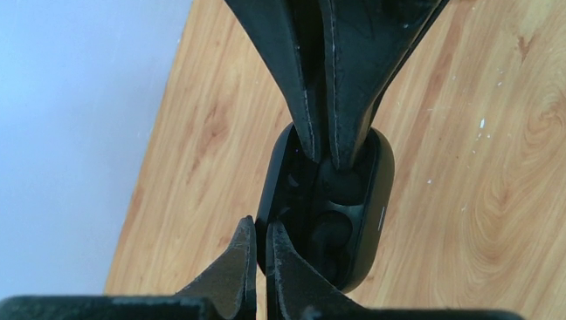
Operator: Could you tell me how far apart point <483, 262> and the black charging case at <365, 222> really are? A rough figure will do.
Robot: 267 mm
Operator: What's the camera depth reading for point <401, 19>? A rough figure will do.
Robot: 68 mm
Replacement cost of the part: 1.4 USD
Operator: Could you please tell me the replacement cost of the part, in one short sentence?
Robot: The replacement cost of the part is 1.4 USD.
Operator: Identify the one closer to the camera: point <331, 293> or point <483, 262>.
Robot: point <331, 293>
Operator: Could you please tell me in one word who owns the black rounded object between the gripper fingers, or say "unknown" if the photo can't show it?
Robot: Unknown
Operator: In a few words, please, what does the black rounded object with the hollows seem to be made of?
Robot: Shiny, hard plastic
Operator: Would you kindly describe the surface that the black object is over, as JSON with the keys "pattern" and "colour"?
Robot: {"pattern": "wood grain", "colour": "light brown"}
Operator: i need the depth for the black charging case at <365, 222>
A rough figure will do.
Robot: 129 mm
